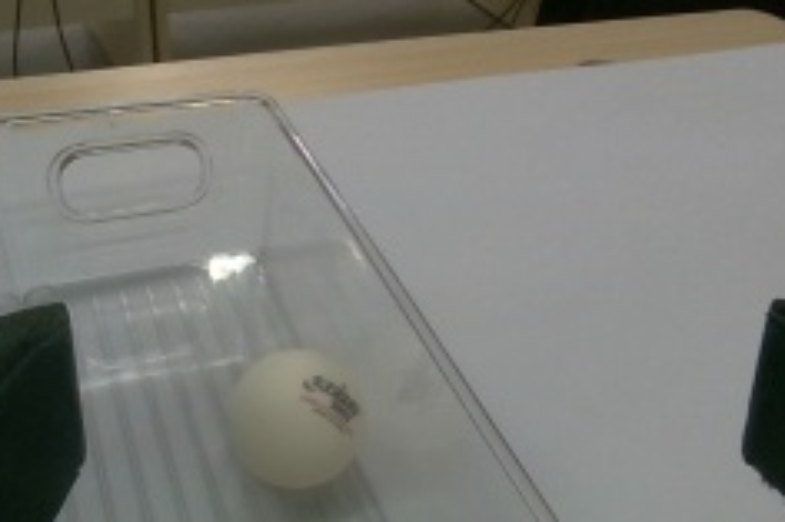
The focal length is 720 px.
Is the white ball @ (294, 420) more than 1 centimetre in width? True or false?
True.
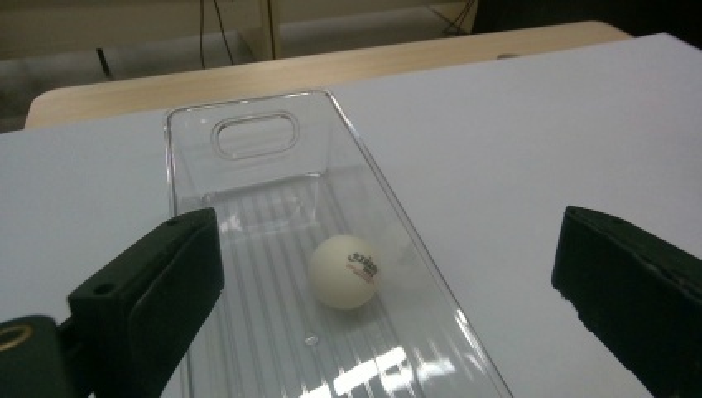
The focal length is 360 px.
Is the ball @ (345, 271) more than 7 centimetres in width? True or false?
False.
